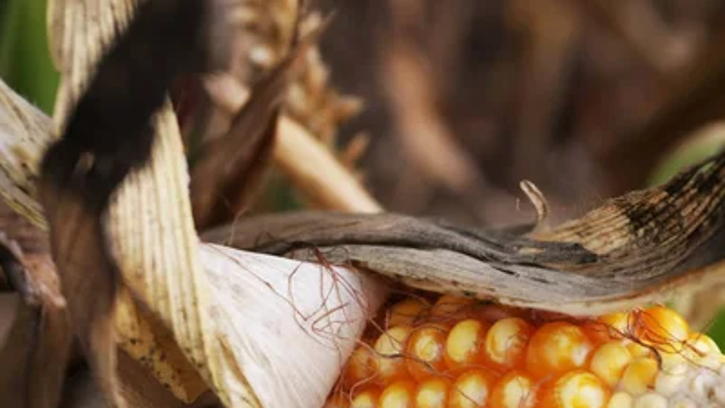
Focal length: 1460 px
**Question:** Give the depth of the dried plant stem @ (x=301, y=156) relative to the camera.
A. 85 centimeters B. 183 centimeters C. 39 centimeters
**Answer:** C.

